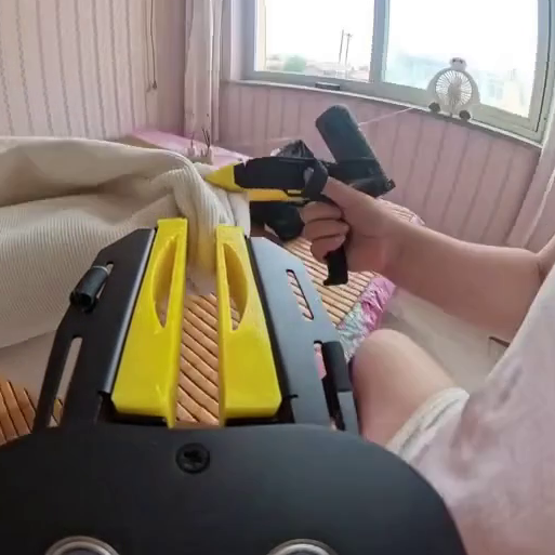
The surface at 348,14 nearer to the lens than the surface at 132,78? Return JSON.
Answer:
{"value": true}
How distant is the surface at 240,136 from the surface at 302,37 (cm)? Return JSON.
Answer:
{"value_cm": 86}
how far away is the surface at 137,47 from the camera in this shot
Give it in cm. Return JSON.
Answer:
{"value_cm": 154}
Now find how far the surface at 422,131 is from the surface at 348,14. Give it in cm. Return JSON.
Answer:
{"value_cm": 86}
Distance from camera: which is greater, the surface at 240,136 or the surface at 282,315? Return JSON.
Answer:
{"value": "surface at 240,136"}
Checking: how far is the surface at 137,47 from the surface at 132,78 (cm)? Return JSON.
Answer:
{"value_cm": 24}
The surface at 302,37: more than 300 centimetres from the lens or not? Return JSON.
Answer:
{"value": false}
